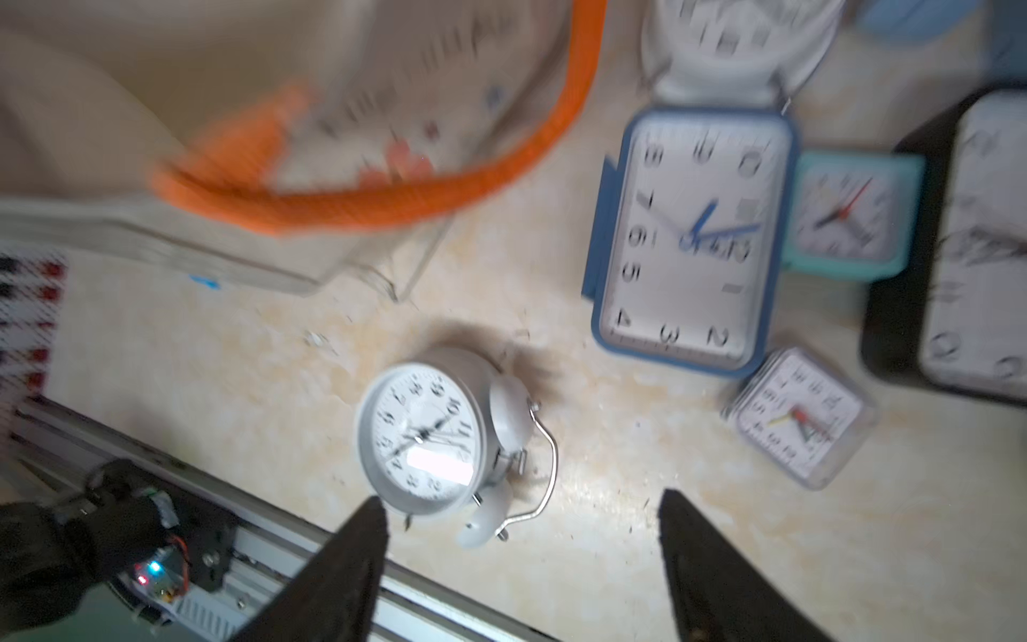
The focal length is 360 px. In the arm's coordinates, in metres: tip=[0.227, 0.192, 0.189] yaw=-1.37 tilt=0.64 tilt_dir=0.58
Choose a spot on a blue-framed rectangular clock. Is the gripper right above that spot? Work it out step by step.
Blue-framed rectangular clock: pixel (691, 239)
Going straight down, the gripper lands at: (582, 421)
Error right in the image: about 0.074 m
Error up in the image: about 0.112 m
Image right, in the arm's axes = (cos(yaw), sin(yaw)) = (cos(-1.37), sin(-1.37)) = (0.199, -0.980)
Image up, in the arm's axes = (-sin(yaw), cos(yaw)) = (0.980, 0.199)
Move = error right * image right + error up * image up = 0.074 * (0.199, -0.980) + 0.112 * (0.980, 0.199) = (0.124, -0.050) m
Target = tip + move = (0.227, 0.192) + (0.124, -0.050) = (0.351, 0.142) m
Distance to move = sqrt(0.124^2 + (-0.050)^2) = 0.134 m
Lined up (within 0.02 m)? 0.134 >= 0.02, so no
